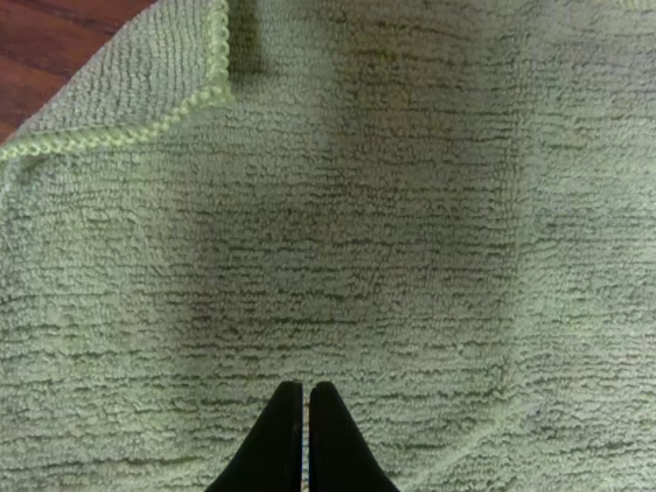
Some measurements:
Measured from the camera, the farther of the spot at pixel (110, 301) and the spot at pixel (607, 395) is the spot at pixel (607, 395).
From the viewpoint of this photo, the cloth at pixel (383, 205) is 128 mm away.
The distance from the camera to the spot at pixel (420, 414) comes out to 131 mm.
In camera coordinates, the spot at pixel (398, 450) has a depth of 130 mm.
The z-distance from the camera to the spot at pixel (427, 129) is 130 mm.
